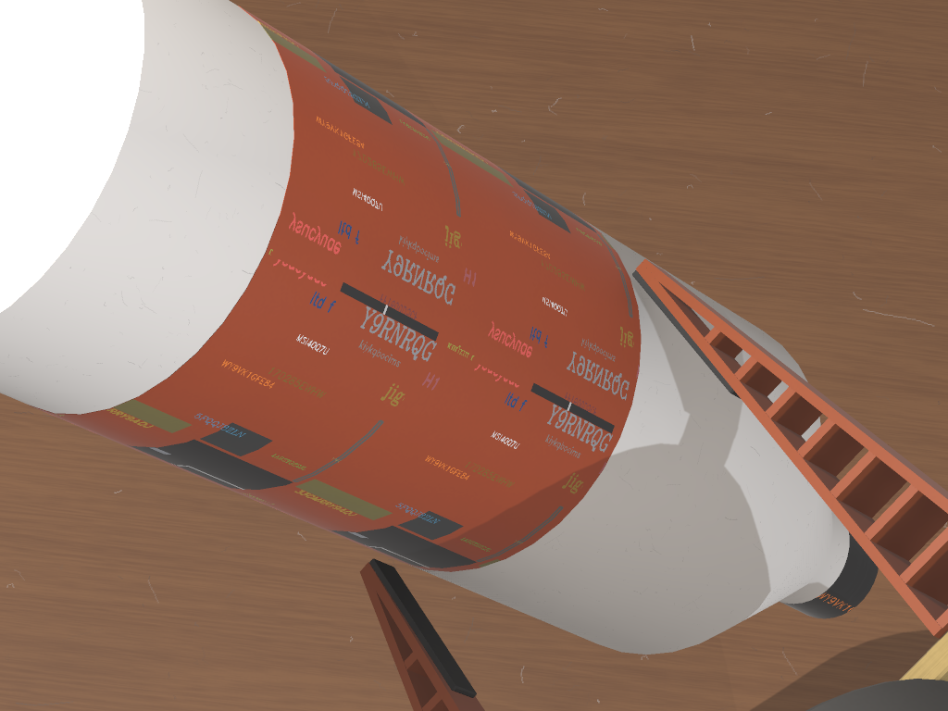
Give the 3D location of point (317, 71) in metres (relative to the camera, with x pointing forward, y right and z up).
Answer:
(0.515, -0.030, 0.055)

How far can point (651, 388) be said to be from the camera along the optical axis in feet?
1.899

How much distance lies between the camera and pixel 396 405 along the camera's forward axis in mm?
527

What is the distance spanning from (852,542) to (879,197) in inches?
10.46

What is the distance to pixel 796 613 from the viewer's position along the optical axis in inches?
32.51

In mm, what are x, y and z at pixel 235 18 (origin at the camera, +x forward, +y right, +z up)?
(500, -45, 64)

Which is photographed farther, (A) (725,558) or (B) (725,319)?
(A) (725,558)

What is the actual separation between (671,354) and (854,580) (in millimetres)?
139

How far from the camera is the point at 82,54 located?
0.476 metres

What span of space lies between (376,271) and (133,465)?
1.187 feet

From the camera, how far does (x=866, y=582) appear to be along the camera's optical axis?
0.704 metres

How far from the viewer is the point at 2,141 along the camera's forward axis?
48.2cm

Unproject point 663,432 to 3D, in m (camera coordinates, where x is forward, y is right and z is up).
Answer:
(0.583, 0.042, -0.017)

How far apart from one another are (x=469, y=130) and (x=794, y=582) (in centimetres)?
33.6

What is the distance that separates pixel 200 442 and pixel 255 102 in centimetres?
7.2

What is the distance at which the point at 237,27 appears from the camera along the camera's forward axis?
0.497 metres

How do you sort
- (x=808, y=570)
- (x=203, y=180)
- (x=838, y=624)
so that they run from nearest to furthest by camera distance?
(x=203, y=180) < (x=808, y=570) < (x=838, y=624)

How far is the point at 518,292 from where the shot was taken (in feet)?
1.785

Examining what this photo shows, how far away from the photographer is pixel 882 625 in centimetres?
82.3

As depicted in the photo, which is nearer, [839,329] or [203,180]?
[203,180]

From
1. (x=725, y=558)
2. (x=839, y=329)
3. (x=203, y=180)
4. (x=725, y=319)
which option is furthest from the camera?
(x=839, y=329)

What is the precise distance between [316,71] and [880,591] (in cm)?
37.7
